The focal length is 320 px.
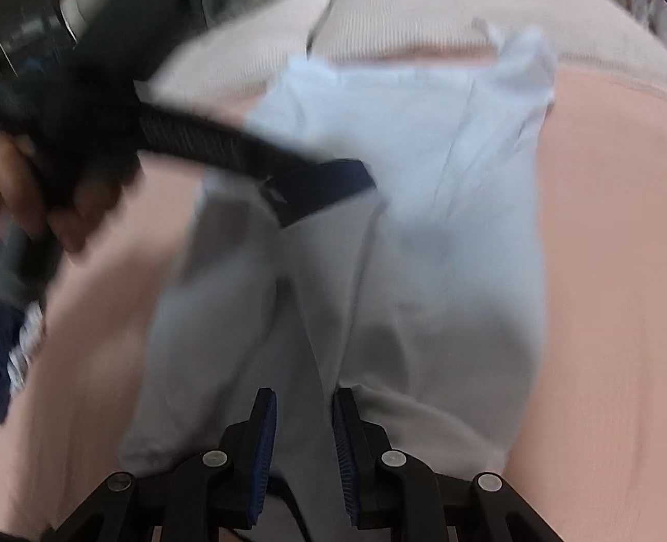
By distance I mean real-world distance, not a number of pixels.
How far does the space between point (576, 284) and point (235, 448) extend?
0.201 m

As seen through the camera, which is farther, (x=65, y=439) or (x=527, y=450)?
(x=65, y=439)

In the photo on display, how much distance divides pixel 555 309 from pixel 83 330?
17.82 inches

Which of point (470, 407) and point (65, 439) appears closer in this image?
point (470, 407)

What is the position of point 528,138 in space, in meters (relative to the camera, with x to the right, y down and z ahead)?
(0.167, -0.119, 0.220)

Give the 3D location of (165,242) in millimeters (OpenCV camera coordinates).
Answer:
(-177, -35, 307)

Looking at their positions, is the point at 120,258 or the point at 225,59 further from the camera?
the point at 225,59

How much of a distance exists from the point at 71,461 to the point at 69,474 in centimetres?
1.9

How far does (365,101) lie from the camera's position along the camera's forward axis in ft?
0.954

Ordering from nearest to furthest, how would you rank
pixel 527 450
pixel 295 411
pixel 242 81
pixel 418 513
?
pixel 418 513 → pixel 527 450 → pixel 295 411 → pixel 242 81

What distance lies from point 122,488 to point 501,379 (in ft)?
0.565

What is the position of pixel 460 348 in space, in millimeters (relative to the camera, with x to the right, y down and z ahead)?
(70, 40, 161)

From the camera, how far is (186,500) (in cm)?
5.2

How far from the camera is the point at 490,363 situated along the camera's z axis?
0.153m

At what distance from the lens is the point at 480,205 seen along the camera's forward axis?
0.196 meters

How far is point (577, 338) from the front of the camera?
0.141 metres

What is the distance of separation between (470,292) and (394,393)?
2.88 inches

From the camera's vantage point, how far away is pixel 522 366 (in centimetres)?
14.8

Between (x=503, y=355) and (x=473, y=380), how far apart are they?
2.2 centimetres

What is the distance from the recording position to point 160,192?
0.372 meters

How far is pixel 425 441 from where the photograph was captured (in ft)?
0.425

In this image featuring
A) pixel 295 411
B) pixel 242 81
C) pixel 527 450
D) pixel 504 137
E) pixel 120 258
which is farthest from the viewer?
pixel 242 81

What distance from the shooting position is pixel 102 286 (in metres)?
0.316
